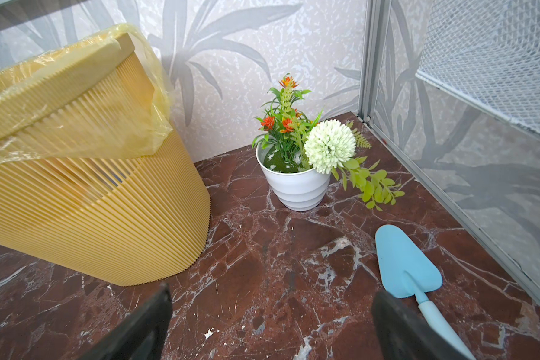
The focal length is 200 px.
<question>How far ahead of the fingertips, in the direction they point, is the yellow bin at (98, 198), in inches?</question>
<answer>Roughly 5.0 in.</answer>
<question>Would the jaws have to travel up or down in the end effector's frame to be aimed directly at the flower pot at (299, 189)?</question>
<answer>Down.</answer>
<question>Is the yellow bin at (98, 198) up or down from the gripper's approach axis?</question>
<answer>Down.</answer>
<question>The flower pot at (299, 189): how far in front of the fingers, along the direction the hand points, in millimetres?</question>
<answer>Roughly 220 mm.</answer>
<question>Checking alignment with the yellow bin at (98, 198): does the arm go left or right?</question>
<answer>Left.</answer>
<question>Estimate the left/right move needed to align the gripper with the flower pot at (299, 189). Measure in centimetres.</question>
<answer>Right by 5.1 cm.</answer>
